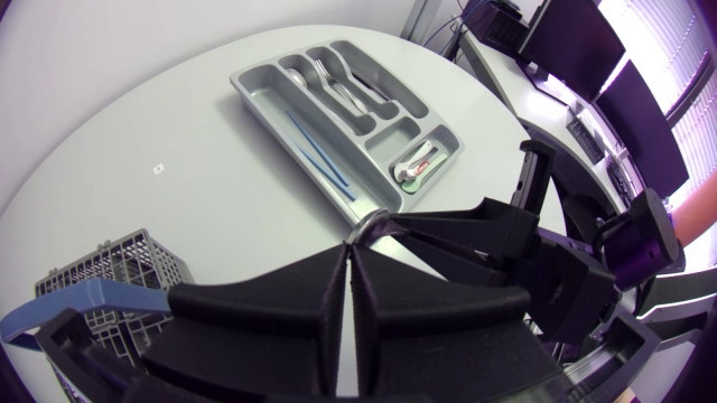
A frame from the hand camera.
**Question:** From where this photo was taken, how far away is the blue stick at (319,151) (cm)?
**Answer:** It's 40.1 centimeters away.

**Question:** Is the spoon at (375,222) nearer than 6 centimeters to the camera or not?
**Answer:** No

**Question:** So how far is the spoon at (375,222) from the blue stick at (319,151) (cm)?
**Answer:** That's roughly 29.1 centimeters.

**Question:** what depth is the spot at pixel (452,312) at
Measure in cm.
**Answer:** The depth is 3.6 centimeters.

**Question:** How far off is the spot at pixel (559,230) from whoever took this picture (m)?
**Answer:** 0.460 meters or so.

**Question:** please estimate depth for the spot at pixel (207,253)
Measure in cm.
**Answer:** That's 28.8 centimeters.

